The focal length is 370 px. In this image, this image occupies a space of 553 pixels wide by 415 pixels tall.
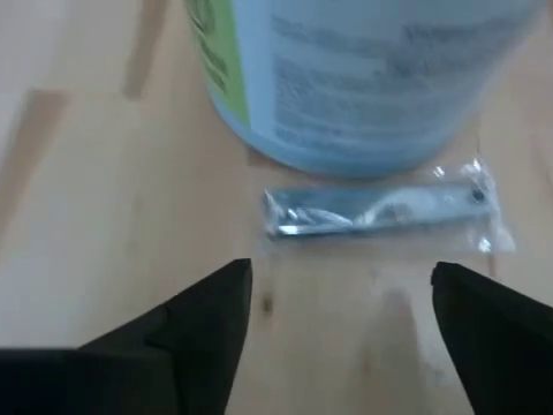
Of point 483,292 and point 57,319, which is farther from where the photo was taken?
point 57,319

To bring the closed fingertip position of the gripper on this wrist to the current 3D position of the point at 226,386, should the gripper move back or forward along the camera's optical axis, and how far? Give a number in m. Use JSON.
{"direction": "back", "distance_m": 0.022}

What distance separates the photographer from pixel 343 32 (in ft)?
0.247

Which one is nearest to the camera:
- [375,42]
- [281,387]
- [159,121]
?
[375,42]

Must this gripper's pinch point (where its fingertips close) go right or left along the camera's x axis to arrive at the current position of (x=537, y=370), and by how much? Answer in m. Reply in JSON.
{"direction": "right", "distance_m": 0.026}

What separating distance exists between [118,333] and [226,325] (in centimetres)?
2.5

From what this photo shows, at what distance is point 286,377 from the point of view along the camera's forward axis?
112 mm

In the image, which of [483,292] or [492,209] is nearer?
[483,292]

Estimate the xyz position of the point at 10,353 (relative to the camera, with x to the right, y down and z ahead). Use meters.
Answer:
(-0.025, 0.014, 0.037)

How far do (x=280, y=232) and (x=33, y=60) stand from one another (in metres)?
0.125

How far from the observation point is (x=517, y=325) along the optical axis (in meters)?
0.065

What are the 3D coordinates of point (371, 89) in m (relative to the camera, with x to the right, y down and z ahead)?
(0.023, -0.029, 0.089)

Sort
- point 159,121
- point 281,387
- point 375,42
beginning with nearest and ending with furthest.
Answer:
point 375,42, point 281,387, point 159,121

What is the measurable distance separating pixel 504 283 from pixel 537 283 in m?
0.012

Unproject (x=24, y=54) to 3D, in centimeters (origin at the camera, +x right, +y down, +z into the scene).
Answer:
(-10.2, -6.2, 16.0)

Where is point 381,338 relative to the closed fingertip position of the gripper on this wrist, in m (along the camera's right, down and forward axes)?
(0.014, 0.022, 0.007)

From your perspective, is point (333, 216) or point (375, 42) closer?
point (375, 42)

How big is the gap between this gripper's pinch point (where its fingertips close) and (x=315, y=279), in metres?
0.017

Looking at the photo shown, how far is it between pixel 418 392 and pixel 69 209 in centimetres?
12.9

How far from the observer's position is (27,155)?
0.467 ft

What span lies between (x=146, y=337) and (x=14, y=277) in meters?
0.088

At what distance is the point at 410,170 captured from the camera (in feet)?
0.439

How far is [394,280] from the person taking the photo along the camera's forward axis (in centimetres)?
12.2

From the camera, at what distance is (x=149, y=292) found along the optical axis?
0.402ft

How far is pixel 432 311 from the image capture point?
0.118 metres

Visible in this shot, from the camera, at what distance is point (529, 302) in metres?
0.072

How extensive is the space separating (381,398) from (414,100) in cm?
8.6
